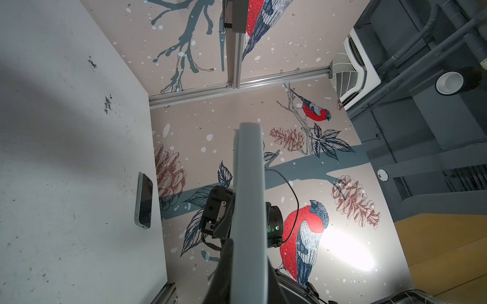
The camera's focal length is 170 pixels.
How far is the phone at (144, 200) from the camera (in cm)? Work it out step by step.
Actual size ≈ 15.1 cm
Edges: (142, 227), (146, 175)
Size in pixels = sqrt((146 - 142)^2 + (227 - 175)^2) = 52 px
Depth = focal length * actual size / size in pixels = 170 * 15.1 / 52 = 49.4 cm
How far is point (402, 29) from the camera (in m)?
1.75
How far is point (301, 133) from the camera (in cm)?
82.5
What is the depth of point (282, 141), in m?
0.81
